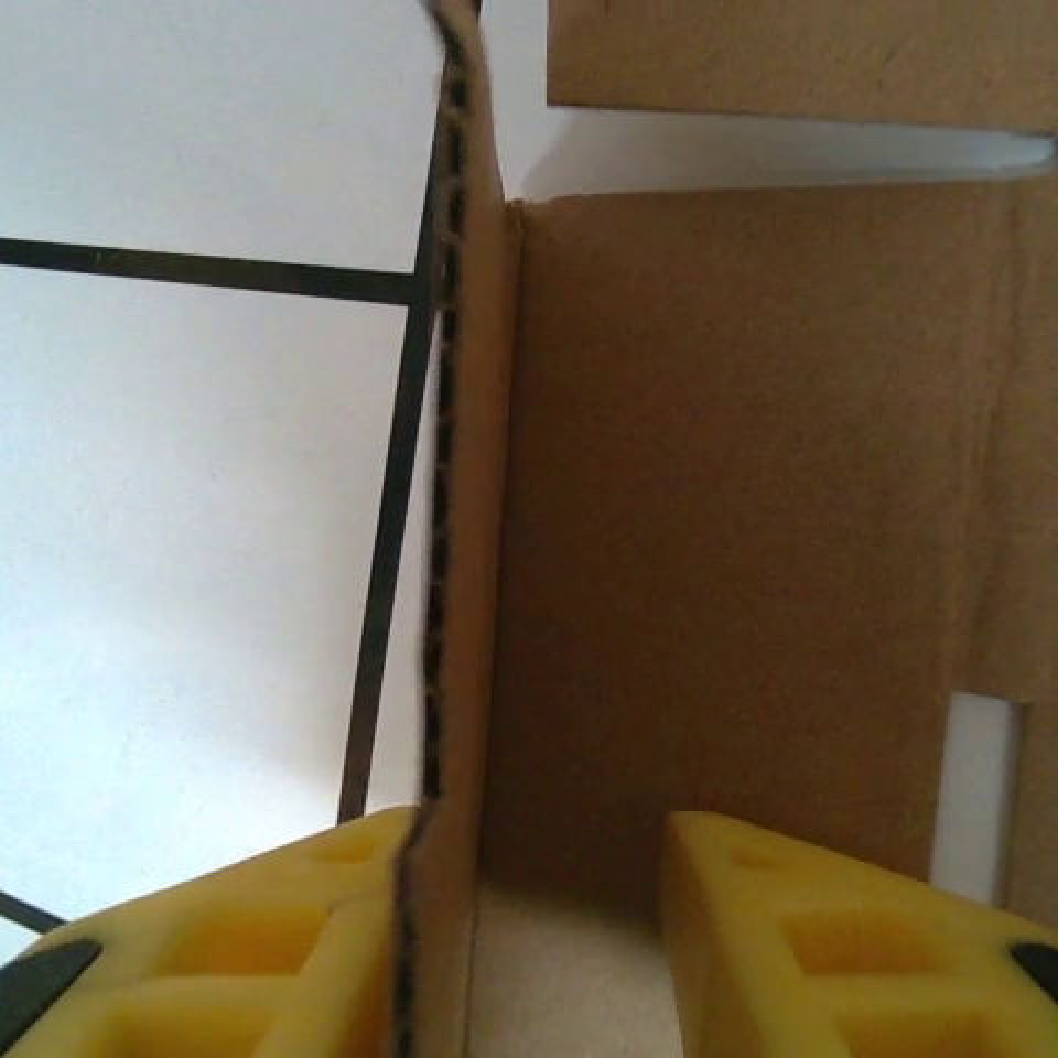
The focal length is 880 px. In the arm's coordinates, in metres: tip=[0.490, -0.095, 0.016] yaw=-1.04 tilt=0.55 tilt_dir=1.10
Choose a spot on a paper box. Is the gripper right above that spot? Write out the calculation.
Paper box: at (814, 461)
Going straight down, the gripper lands at: (563, 842)
Error right in the image ≈ 0.027 m
Error up in the image ≈ 0.041 m
Image right, in the arm's axes = (cos(yaw), sin(yaw)) = (cos(-1.04), sin(-1.04)) = (0.506, -0.862)
Image up, in the arm's axes = (-sin(yaw), cos(yaw)) = (0.862, 0.506)
Move = error right × image right + error up × image up = 0.027 × (0.506, -0.862) + 0.041 × (0.862, 0.506) = (0.049, -0.003) m
Target = tip + move = (0.490, -0.095) + (0.049, -0.003) = (0.539, -0.098) m
Length of the move = √(0.049² + (-0.003)²) = 0.049 m
Lined up (within 0.02 m)? 0.049 ≥ 0.02, so no
